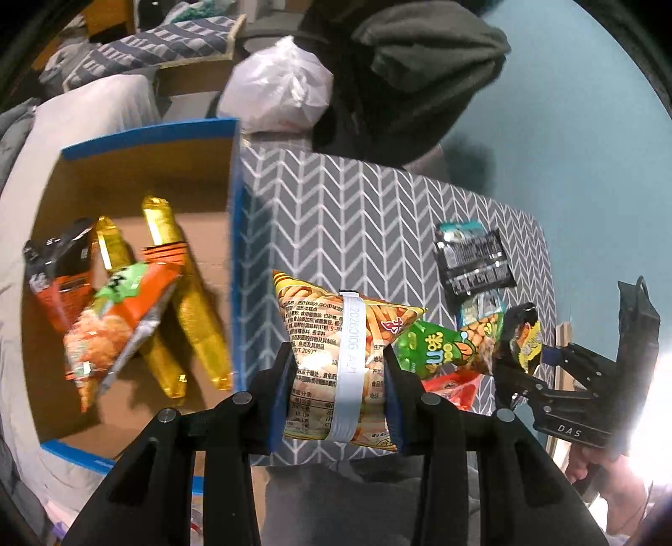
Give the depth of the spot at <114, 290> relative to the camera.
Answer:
Roughly 153 millimeters
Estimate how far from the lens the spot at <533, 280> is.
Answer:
Roughly 410 millimeters
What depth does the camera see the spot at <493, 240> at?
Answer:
Roughly 309 millimeters
